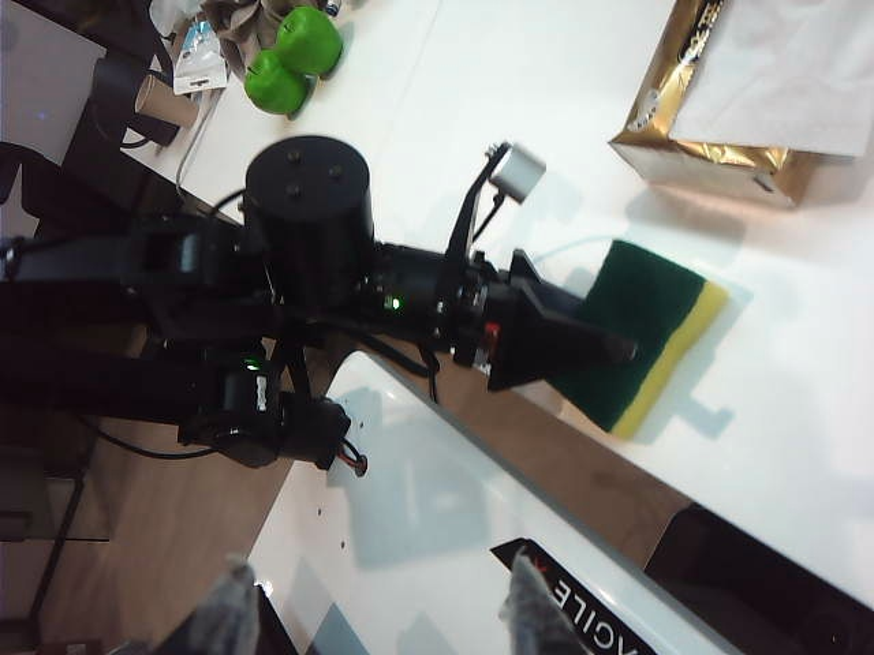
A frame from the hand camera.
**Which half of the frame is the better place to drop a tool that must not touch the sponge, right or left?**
left

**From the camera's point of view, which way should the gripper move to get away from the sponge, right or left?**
left

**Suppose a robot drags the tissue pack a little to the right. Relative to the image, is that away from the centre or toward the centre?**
away from the centre

